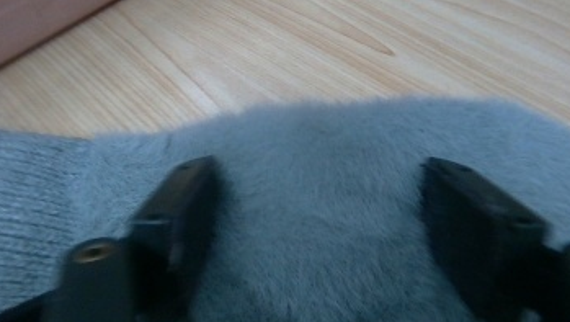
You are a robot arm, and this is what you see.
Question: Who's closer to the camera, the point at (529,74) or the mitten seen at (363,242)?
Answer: the mitten seen at (363,242)

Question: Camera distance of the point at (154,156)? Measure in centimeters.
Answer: 11 cm

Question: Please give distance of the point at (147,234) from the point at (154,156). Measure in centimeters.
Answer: 5 cm

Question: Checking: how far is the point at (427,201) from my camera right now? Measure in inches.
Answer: 4 in

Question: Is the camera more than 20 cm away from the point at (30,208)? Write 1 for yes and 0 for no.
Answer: 0

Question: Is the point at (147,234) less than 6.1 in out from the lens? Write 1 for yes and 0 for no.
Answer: 1

